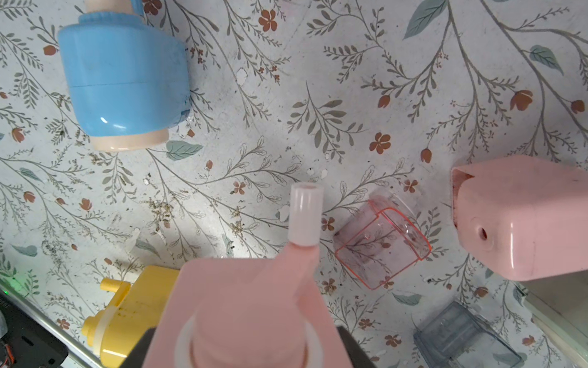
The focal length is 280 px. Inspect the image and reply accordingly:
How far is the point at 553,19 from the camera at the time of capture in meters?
0.23

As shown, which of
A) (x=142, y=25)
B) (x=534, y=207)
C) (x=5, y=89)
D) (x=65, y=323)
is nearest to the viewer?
(x=142, y=25)

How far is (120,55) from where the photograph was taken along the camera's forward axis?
137mm

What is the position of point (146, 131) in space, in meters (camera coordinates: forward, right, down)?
(0.156, -0.089, -0.029)

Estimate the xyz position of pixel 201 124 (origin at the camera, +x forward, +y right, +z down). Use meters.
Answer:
(0.228, -0.080, -0.047)

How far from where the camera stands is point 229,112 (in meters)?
0.23

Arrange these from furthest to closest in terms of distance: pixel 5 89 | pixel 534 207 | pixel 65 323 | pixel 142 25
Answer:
pixel 65 323
pixel 5 89
pixel 534 207
pixel 142 25

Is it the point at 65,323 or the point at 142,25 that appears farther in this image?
the point at 65,323

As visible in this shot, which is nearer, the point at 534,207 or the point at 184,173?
the point at 534,207

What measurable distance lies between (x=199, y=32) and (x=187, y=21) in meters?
0.01

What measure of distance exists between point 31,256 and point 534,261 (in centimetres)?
42.2

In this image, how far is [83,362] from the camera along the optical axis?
0.979 feet

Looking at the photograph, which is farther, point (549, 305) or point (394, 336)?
point (394, 336)

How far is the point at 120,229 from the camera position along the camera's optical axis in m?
0.25

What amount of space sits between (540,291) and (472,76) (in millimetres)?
162

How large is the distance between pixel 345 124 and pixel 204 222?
0.492ft

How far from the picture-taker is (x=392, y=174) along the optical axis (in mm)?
253

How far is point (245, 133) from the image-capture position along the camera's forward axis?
233 millimetres

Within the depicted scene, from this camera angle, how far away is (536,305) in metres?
0.24

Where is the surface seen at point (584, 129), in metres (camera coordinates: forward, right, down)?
(0.252, 0.220, -0.039)

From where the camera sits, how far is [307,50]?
218 millimetres

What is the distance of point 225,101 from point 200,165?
0.186ft

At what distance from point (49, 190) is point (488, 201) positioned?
35.6 cm
